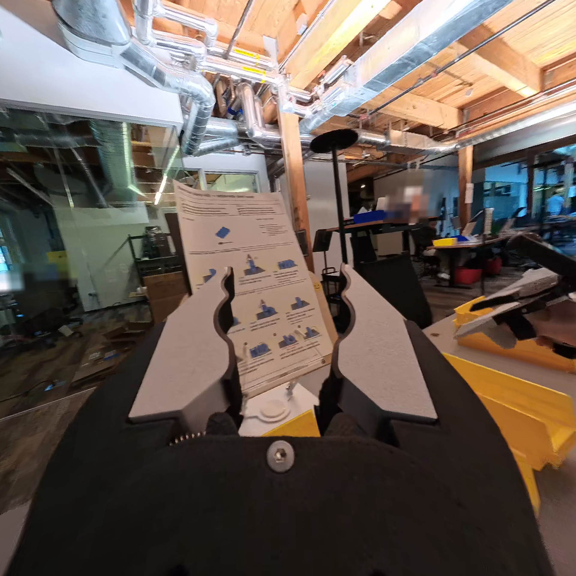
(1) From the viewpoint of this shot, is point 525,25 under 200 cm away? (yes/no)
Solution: No.
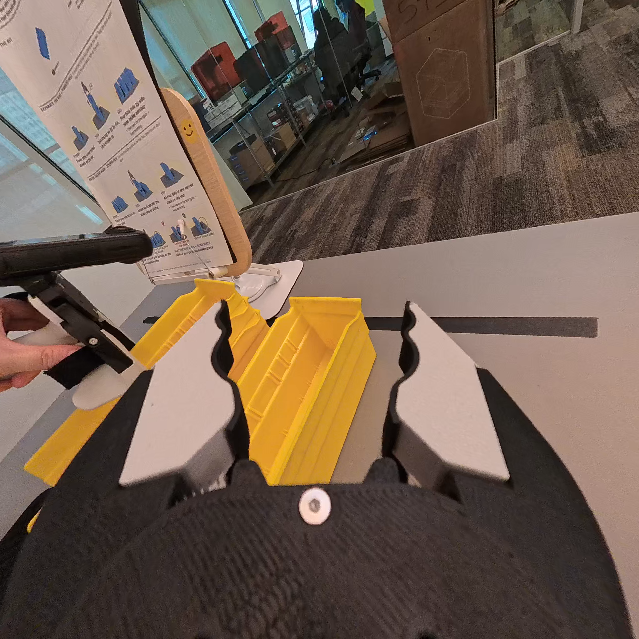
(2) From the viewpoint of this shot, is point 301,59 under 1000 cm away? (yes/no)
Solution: Yes.
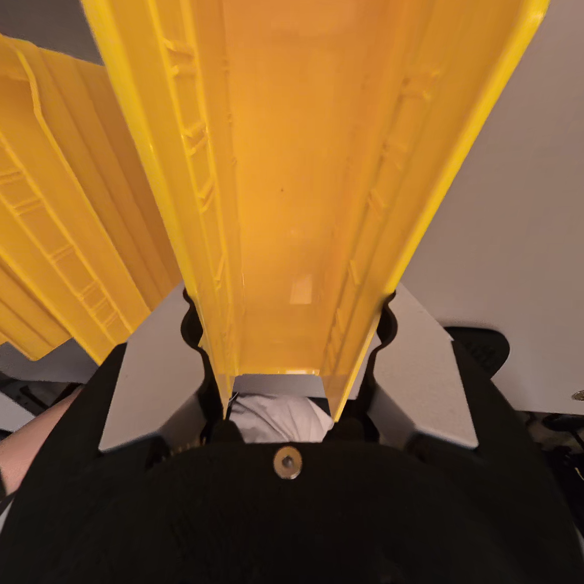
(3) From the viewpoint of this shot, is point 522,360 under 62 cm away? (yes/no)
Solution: Yes.
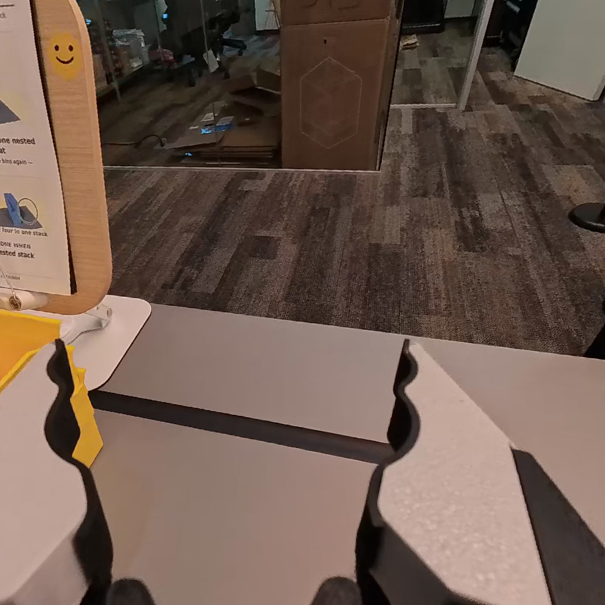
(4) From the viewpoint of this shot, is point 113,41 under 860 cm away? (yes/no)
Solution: Yes.
